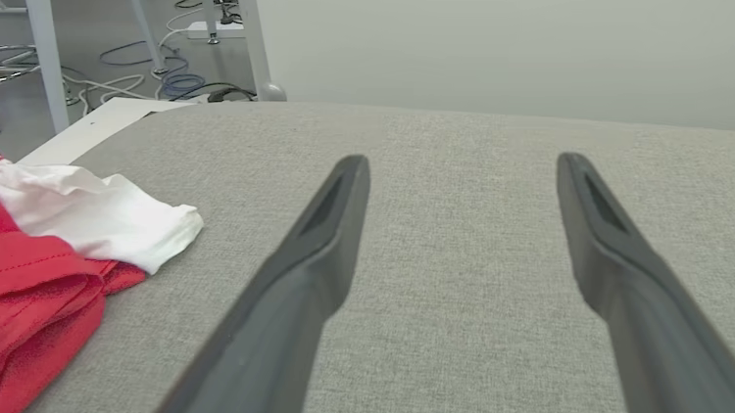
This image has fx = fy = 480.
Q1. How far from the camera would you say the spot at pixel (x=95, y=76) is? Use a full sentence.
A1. The scene depth at the spot at pixel (x=95, y=76) is 144.6cm.

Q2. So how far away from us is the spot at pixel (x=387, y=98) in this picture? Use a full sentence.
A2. Relative to the camera, the spot at pixel (x=387, y=98) sits at a depth of 74.4cm.

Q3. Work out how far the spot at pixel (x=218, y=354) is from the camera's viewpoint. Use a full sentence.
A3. The distance between the camera and the spot at pixel (x=218, y=354) comes out to 6.9cm.

